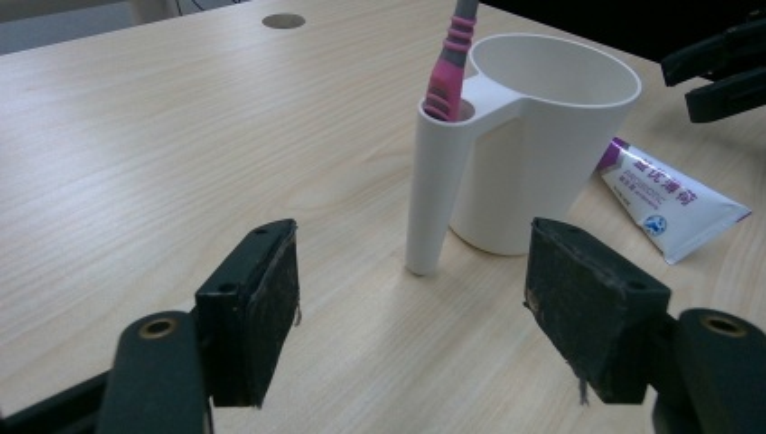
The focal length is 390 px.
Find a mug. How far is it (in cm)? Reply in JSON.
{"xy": [506, 161], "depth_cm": 17.5}
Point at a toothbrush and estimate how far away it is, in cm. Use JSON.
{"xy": [445, 85], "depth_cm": 12.9}
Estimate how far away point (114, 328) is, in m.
0.176
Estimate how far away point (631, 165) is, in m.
0.247
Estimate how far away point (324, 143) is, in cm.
29.4
